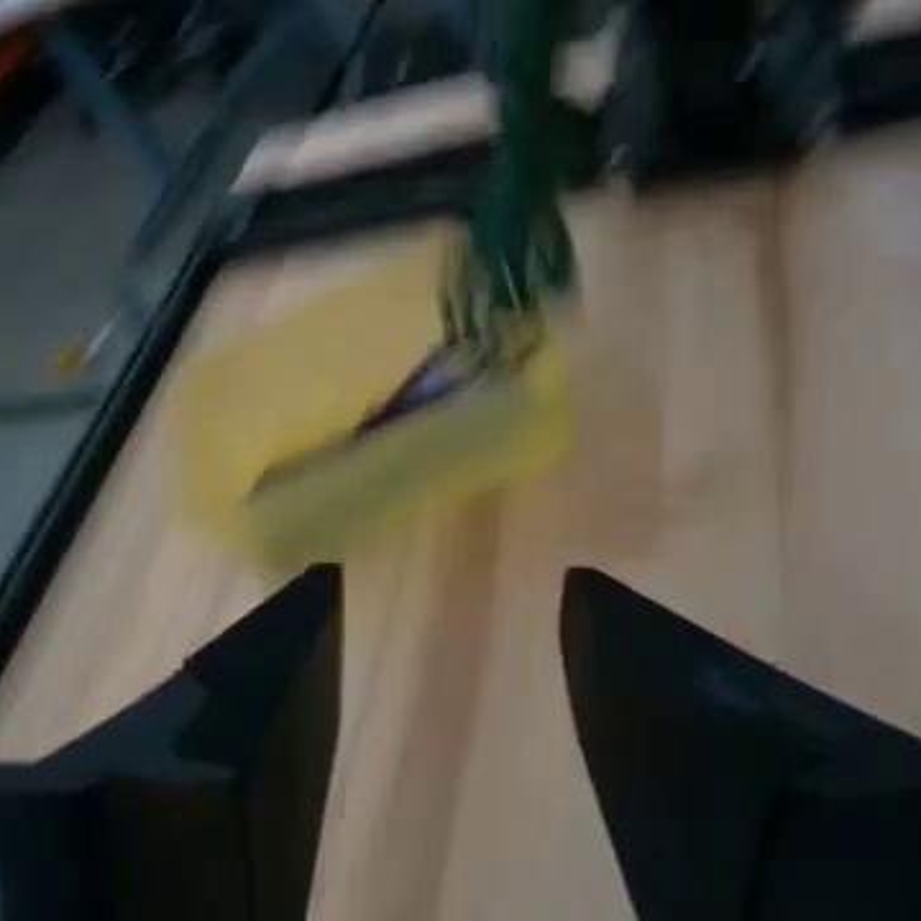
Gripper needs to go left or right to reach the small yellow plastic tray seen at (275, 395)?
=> That's left.
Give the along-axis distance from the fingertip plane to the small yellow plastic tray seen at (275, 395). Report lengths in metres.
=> 0.366 metres more.
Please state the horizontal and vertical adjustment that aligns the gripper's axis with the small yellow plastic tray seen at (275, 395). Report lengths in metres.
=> It's 0.079 metres left and 0.068 metres down in the gripper's frame.
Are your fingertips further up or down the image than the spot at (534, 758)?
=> The fingertips are further up in the image.
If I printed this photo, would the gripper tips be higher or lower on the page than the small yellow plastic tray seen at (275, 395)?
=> In the photo, the gripper tips appear lower than the small yellow plastic tray seen at (275, 395).
